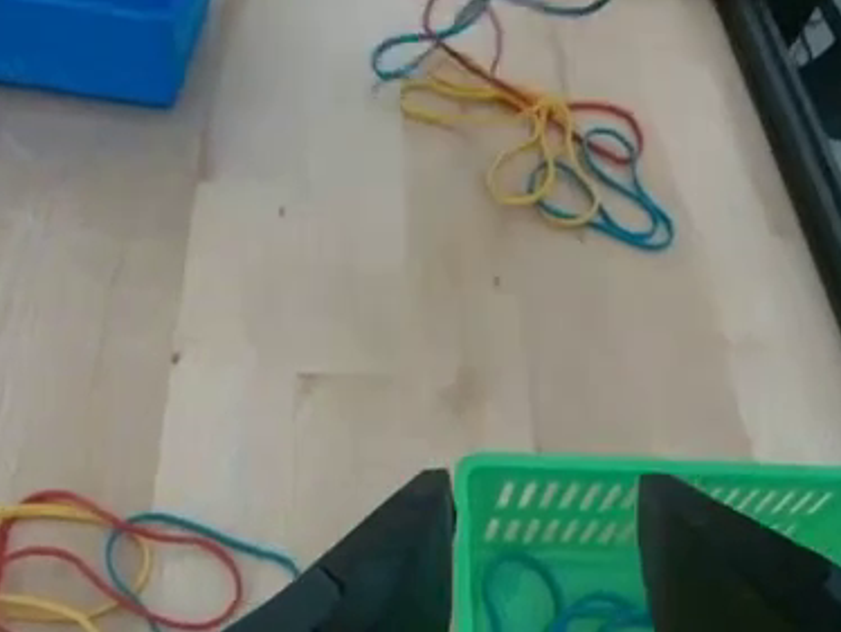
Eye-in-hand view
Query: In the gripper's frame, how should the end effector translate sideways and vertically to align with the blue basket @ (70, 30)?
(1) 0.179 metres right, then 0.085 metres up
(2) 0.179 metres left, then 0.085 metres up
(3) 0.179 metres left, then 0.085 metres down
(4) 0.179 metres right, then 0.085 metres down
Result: 2
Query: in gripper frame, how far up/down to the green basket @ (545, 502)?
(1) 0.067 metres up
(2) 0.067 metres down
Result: 2
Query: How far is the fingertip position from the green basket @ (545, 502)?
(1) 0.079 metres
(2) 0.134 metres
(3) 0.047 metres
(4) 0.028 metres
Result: 2
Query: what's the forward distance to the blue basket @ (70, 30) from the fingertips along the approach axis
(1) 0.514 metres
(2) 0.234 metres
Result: 2
